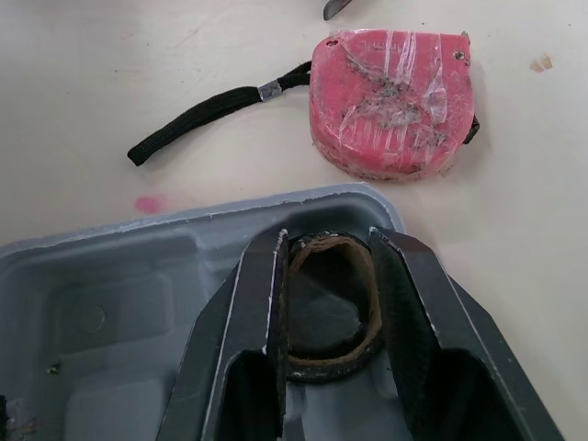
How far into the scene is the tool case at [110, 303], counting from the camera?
0.10 meters, roughly.
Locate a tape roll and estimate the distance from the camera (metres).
[332, 356], 0.10 meters
